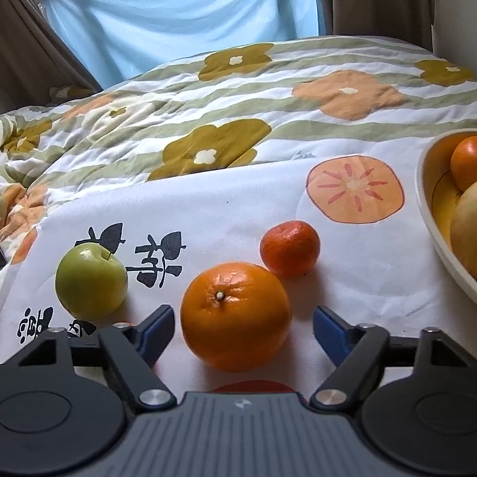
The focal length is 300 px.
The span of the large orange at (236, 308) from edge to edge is 0.049 meters.
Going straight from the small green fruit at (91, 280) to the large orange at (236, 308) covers 0.115 meters.
